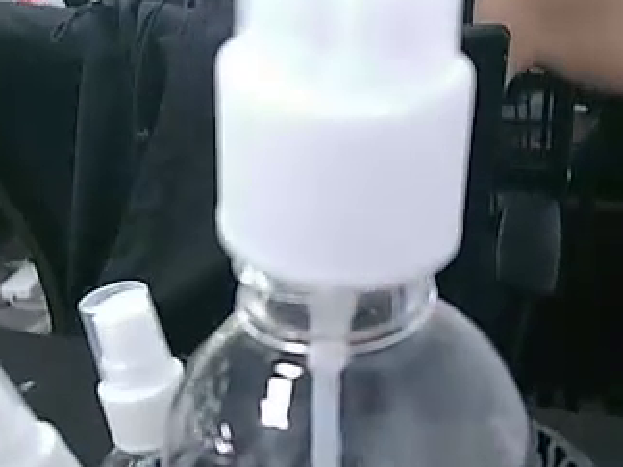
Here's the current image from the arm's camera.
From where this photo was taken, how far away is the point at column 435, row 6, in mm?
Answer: Its depth is about 84 mm.
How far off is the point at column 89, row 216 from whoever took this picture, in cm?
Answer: It's roughly 58.9 cm from the lens.
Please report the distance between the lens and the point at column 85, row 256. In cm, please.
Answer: Estimated at 59.8 cm.
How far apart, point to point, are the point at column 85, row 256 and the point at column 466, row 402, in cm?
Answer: Around 52.4 cm.
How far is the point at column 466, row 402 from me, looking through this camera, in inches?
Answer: Approximately 4.0 in.
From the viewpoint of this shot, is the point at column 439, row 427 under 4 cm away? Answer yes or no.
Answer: no
